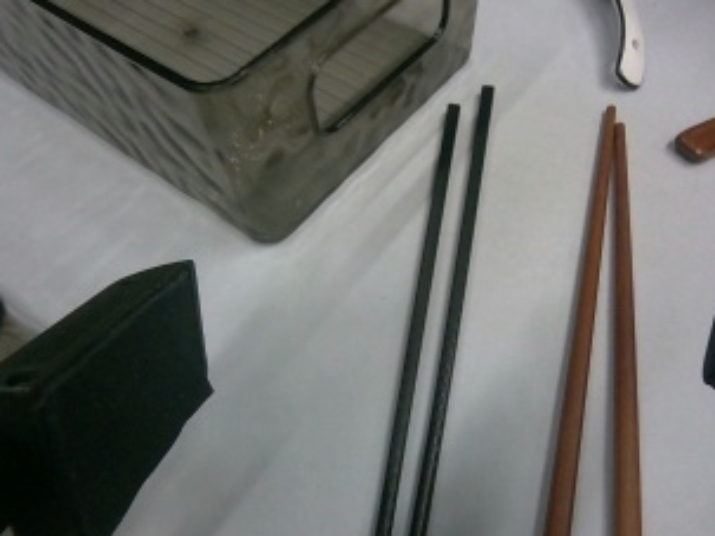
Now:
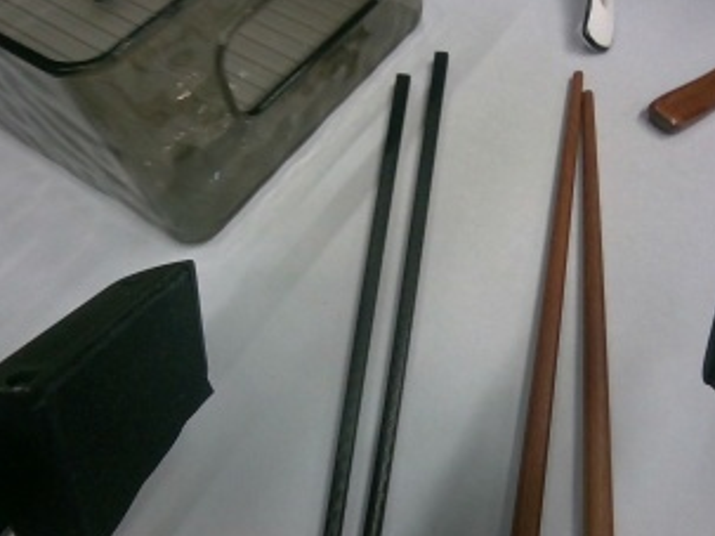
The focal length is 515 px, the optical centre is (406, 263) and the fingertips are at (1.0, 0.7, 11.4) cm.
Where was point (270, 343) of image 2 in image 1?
[334, 332]
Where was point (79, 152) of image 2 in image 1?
[183, 159]
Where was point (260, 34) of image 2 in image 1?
[331, 67]
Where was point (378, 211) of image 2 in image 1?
[431, 221]
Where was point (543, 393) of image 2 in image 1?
[577, 384]
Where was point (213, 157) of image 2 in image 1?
[293, 167]
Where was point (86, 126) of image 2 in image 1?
[202, 136]
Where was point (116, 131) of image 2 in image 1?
[226, 141]
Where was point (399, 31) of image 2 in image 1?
[451, 67]
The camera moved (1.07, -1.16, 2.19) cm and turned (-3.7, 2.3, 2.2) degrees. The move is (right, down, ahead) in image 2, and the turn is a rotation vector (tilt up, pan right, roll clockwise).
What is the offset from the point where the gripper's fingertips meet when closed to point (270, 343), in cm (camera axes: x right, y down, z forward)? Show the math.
Match in image 1: (334, 332)
Lens distortion: small
Without the rotation = (334, 332) rotated by (3.7, -2.3, -2.2) degrees = (315, 302)
Disparity in x = 315 - 270 = 45 px
Pixels from centre = 315 - 406 = -91 px
Depth = (focal length * move right - pixels from centre * move ahead) / disparity = (515 * 1.07 - (-91) * 2.19) / 45 = (551.05 - (-199.29)) / 45 = 750.34 / 45 = 16.7 cm
Right of the camera = (x - centre x) * depth / focal length = (270 - 406) * 16.7 / 515 = -4.4 cm
Down from the camera = (y - centre y) * depth / focal length = (343 - 263) * 16.7 / 515 = 2.6 cm
Offset = (right, down, depth) - fingertips = (-4.4, 2.6, 16.7) - (1.0, 0.7, 11.4) = (-5.4, 1.9, 5.3) cm
Would the fingertips close on that exact spot? no
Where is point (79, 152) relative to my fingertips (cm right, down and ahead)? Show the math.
Match in image 1: (183, 159)
Lens distortion: small
Without the rotation = (183, 159) rotated by (3.7, -2.3, -2.2) degrees = (150, 131)
Disparity in x = 150 - 79 = 71 px
Pixels from centre = 150 - 406 = -256 px
Depth = (focal length * move right - pixels from centre * move ahead) / disparity = (515 * 1.07 - (-256) * 2.19) / 71 = (551.05 - (-560.64)) / 71 = 1111.69 / 71 = 15.7 cm
Right of the camera = (x - centre x) * depth / focal length = (79 - 406) * 15.7 / 515 = -10.0 cm
Down from the camera = (y - centre y) * depth / focal length = (152 - 263) * 15.7 / 515 = -3.4 cm
Offset = (right, down, depth) - fingertips = (-10.0, -3.4, 15.7) - (1.0, 0.7, 11.4) = (-11.0, -4.1, 4.3) cm
Would the fingertips close on that exact spot? no
